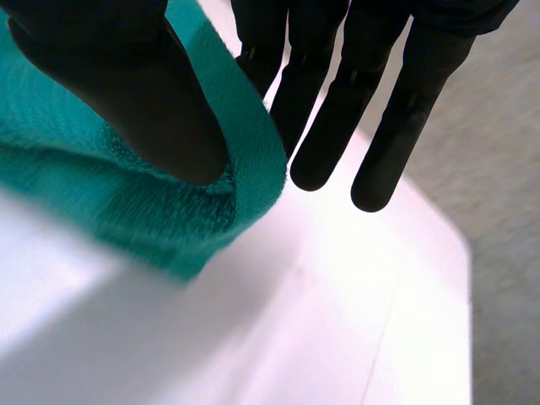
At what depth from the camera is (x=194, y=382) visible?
225 millimetres

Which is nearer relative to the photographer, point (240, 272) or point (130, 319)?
point (130, 319)

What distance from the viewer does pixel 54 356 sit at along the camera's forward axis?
190 millimetres

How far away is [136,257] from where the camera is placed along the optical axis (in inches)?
9.43

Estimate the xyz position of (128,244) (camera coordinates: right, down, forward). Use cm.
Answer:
(-10.0, 3.2, 24.0)

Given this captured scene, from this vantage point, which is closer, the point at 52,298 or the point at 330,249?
the point at 52,298

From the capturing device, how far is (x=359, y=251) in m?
0.381

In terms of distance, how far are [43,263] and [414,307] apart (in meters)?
0.368

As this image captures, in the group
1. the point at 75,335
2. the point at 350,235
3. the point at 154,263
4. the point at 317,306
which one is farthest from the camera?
the point at 350,235

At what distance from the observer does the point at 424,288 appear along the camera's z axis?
41.5 centimetres

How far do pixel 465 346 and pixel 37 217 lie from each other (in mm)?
459

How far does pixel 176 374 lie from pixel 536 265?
25.09 inches

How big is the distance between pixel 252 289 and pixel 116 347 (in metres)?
0.110

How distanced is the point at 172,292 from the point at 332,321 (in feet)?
0.495

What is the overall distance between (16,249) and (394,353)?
33.1 cm

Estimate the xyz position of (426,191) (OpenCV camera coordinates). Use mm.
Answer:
(292, -16, 606)

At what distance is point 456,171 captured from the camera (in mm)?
569

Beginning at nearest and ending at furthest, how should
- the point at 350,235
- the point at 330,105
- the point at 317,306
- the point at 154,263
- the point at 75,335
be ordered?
the point at 330,105, the point at 75,335, the point at 154,263, the point at 317,306, the point at 350,235

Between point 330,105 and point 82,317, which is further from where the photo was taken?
point 82,317

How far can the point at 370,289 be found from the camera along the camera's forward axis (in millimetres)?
357

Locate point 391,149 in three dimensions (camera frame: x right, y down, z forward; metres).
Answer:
(0.045, -0.018, 0.118)

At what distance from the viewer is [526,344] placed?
0.648m

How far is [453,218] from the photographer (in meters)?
0.603
